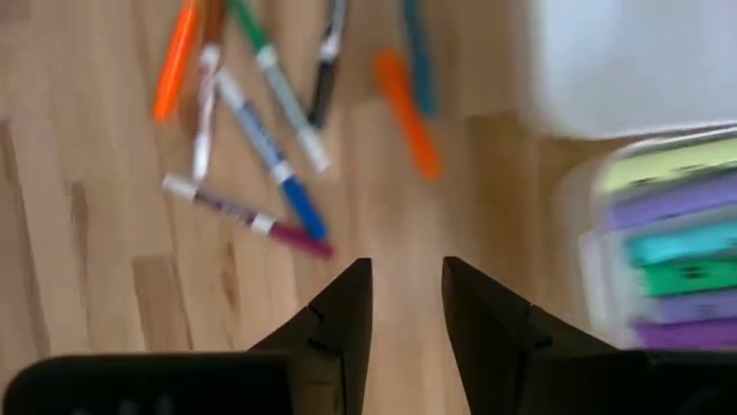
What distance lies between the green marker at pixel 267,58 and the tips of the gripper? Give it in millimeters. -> 207
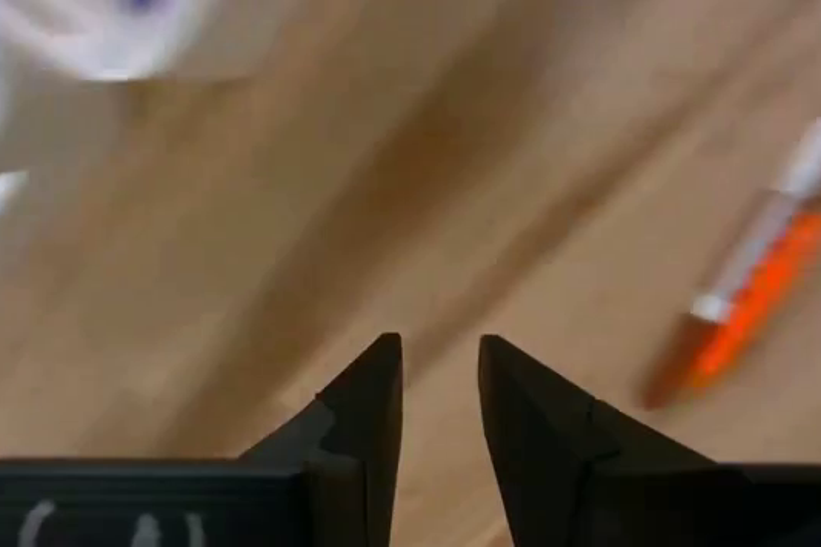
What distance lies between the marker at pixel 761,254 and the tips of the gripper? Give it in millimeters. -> 181
